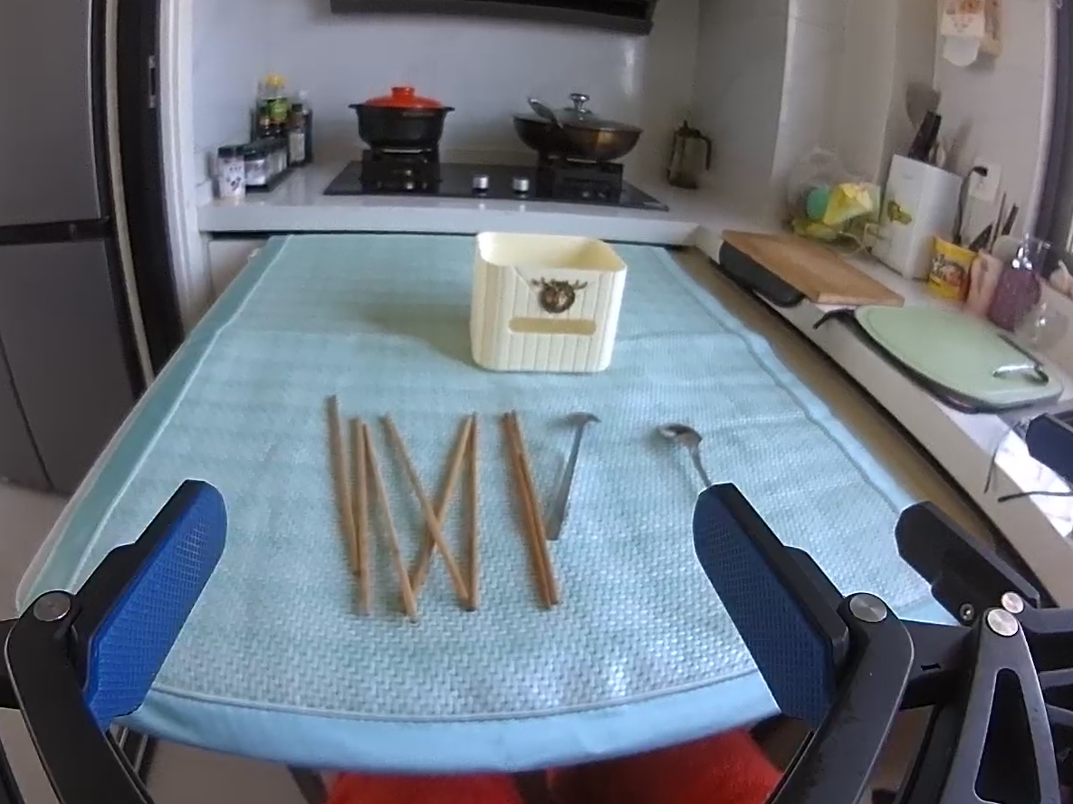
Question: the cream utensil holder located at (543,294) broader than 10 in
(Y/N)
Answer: N

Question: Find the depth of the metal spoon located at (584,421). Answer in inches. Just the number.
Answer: 21.1

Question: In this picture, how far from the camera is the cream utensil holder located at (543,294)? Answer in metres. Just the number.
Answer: 0.588

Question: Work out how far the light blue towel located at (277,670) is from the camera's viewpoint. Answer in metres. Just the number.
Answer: 0.281

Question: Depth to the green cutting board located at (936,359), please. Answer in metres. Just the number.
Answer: 0.525

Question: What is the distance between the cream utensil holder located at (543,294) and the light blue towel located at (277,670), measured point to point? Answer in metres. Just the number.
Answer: 0.440

